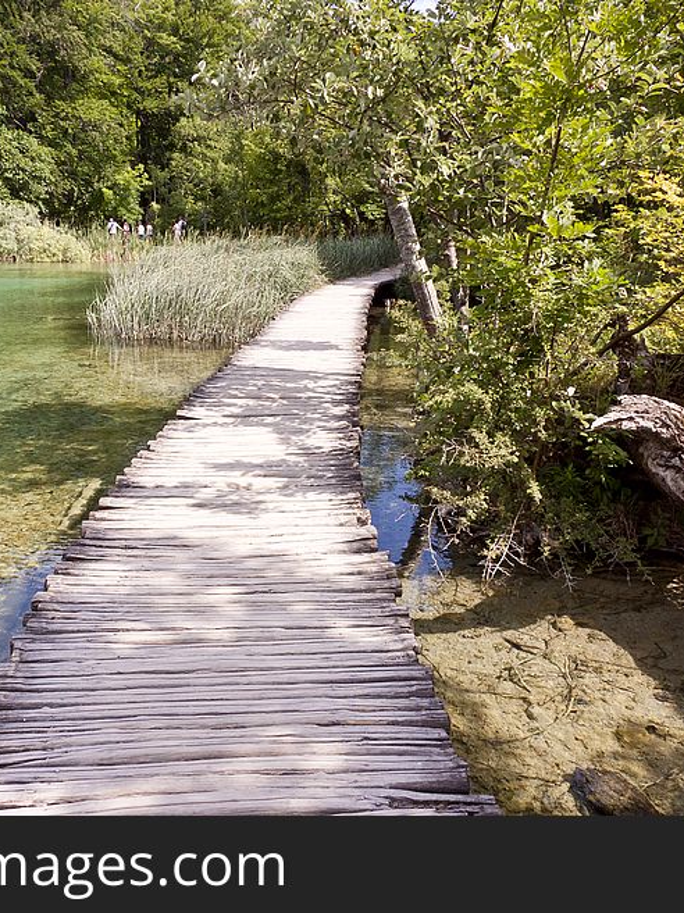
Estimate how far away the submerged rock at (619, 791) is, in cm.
238.9
